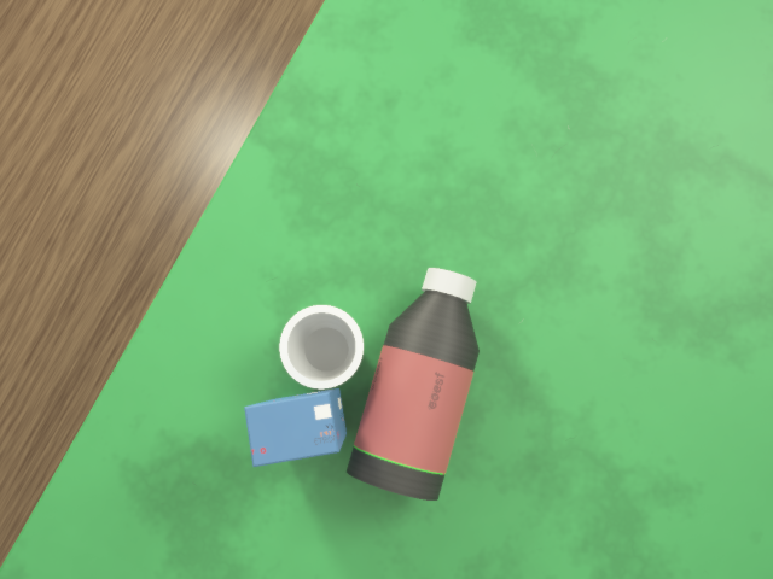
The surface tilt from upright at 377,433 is 51°.
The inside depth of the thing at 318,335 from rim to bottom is 4.6 cm.
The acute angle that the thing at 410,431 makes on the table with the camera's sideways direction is 74°.
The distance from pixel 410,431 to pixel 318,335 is 9.2 cm.
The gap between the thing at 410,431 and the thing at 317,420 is 0.6 cm.
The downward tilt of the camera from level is 83°.
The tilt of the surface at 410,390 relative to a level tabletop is 14°.
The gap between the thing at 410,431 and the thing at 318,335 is 1.1 cm.
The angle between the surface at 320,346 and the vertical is 90°.
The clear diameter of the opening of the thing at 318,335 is 3.8 cm.
